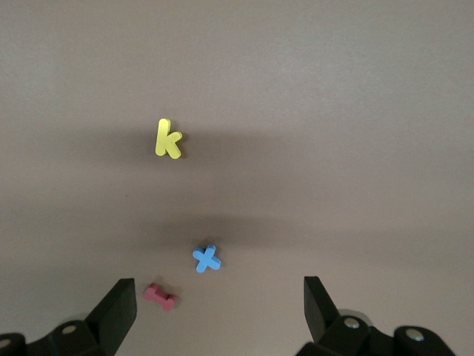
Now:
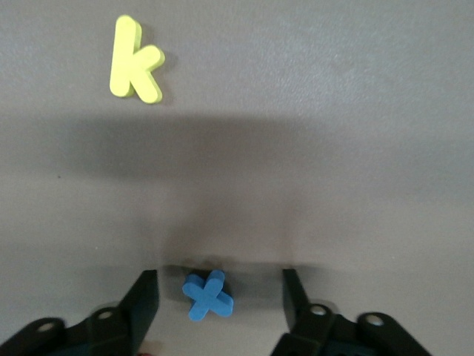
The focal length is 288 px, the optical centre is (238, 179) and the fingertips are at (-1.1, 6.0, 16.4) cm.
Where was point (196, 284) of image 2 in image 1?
[200, 251]
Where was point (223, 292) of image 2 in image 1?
[214, 256]
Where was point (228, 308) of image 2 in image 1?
[217, 264]
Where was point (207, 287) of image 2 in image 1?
[206, 253]
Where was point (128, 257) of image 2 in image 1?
[163, 236]
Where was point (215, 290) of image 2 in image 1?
[210, 254]
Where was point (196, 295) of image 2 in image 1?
[200, 257]
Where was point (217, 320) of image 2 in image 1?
[212, 272]
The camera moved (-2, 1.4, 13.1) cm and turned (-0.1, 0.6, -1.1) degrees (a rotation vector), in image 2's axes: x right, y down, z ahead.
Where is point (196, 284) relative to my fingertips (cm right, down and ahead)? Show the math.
Match in image 1: (200, 251)
Lens distortion: small
Without the rotation = (200, 251) rotated by (0.1, -0.6, 1.1) degrees = (196, 250)
Parallax in y = 250 - 284 = -34 px
Pixels from centre = 250 - 179 = 71 px
Depth = (focal length * move down - pixels from centre * move ahead) / parallax = (288 * 1.4 - 71 * 13.1) / (-34) = (403.2 - 930.1) / (-34) = -526.9 / (-34) = 15.5 cm
Right of the camera = (x - centre x) * depth / focal length = (196 - 238) * 15.5 / 288 = -2.3 cm
Down from the camera = (y - centre y) * depth / focal length = (284 - 179) * 15.5 / 288 = 5.7 cm
From the fingertips = (right, down, depth) - fingertips = (-2.3, 5.7, 15.5) - (-1.1, 6.0, 16.4) = (-1.2, -0.3, -0.9) cm
Would closing now pinch that exact spot? yes
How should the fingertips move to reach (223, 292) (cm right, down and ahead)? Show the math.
Match in image 1: (214, 256)
Lens distortion: small
Without the rotation = (214, 256) rotated by (0.1, -0.6, 1.1) degrees = (210, 255)
Parallax in y = 255 - 292 = -37 px
Pixels from centre = 255 - 179 = 76 px
Depth = (focal length * move down - pixels from centre * move ahead) / parallax = (288 * 1.4 - 76 * 13.1) / (-37) = (403.2 - 995.6) / (-37) = -592.4 / (-37) = 16.0 cm
Right of the camera = (x - centre x) * depth / focal length = (223 - 238) * 16.0 / 288 = -0.8 cm
Down from the camera = (y - centre y) * depth / focal length = (292 - 179) * 16.0 / 288 = 6.3 cm
From the fingertips = (right, down, depth) - fingertips = (-0.8, 6.3, 16.0) - (-1.1, 6.0, 16.4) = (0.3, 0.3, -0.4) cm
Would closing now pinch that exact spot? yes
